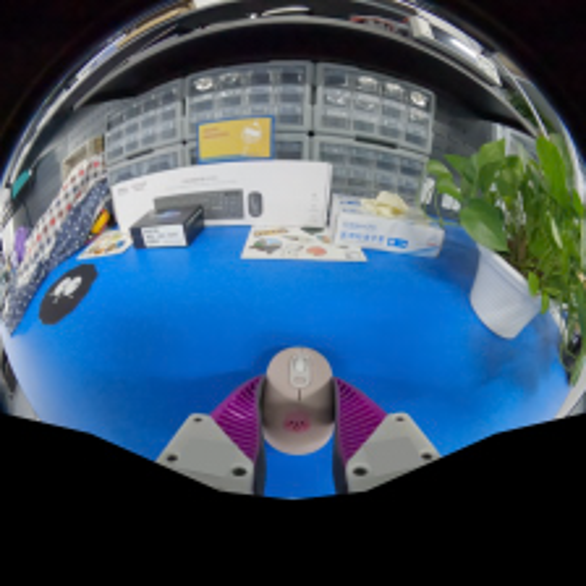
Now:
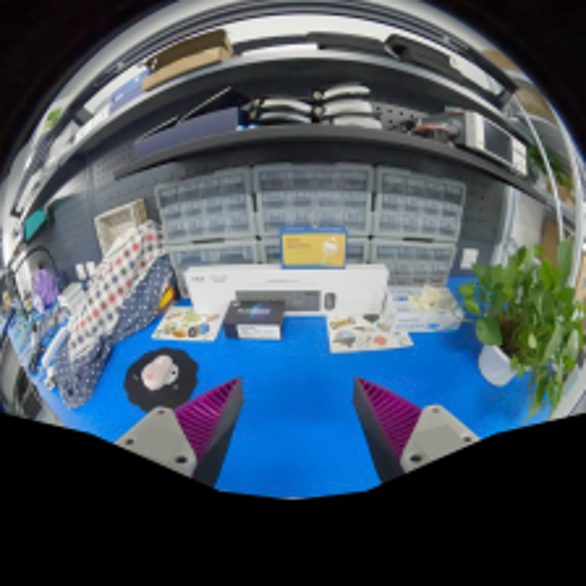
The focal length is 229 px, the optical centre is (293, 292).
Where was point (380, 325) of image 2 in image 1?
[322, 237]
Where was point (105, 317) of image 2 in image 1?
[45, 242]
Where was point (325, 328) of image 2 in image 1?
[247, 236]
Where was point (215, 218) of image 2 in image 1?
[148, 130]
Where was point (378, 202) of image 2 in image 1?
[318, 95]
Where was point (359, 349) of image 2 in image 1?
[283, 257]
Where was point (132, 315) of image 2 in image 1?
[66, 237]
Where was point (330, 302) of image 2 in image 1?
[256, 205]
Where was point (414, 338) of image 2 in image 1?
[370, 255]
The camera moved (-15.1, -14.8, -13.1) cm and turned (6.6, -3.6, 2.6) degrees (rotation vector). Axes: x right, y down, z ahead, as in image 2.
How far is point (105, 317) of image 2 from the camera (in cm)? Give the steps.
In image 1: (45, 242)
Lens distortion: too large to triangulate
Depth: about 49.2 cm
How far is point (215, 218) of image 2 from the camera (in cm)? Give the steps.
In image 1: (148, 130)
Lens distortion: too large to triangulate
Depth: about 56.3 cm
